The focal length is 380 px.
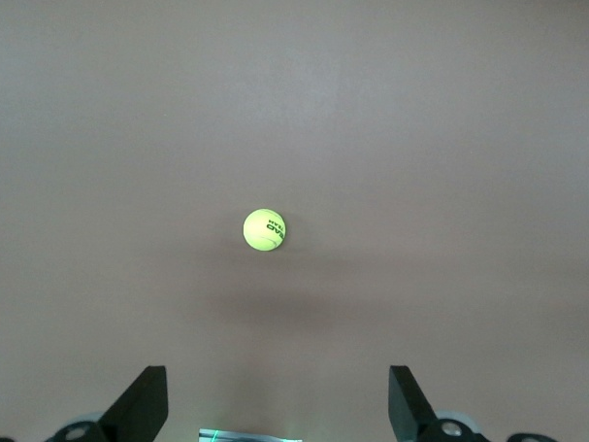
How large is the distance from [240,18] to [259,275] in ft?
1.322

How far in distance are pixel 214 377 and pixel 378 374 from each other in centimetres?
29.4

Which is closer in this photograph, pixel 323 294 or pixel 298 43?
pixel 298 43

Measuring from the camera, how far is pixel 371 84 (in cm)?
58.1

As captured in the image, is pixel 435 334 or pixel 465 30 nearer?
pixel 465 30

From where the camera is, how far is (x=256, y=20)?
0.572m

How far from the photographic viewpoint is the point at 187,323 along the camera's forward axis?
25.88 inches

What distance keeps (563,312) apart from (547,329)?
0.129 feet

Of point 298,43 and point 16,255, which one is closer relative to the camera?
point 298,43

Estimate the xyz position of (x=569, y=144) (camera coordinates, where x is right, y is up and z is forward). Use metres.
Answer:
(0.434, 0.121, 0.582)

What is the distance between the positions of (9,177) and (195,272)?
0.342 m

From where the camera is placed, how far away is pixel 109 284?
652mm

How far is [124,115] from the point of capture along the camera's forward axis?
0.604m

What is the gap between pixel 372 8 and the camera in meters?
0.563

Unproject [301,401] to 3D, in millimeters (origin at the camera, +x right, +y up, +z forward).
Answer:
(12, -329, 674)

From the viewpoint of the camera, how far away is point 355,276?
2.073 ft

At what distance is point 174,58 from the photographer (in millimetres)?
586

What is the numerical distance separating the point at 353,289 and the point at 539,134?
0.384 metres

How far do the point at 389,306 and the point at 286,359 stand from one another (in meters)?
0.204

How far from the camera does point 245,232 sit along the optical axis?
585 millimetres

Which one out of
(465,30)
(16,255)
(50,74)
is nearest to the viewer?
(465,30)

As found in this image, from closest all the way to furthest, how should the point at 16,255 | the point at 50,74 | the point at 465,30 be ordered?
the point at 465,30, the point at 50,74, the point at 16,255

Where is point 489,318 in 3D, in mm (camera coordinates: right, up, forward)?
(336, -168, 634)
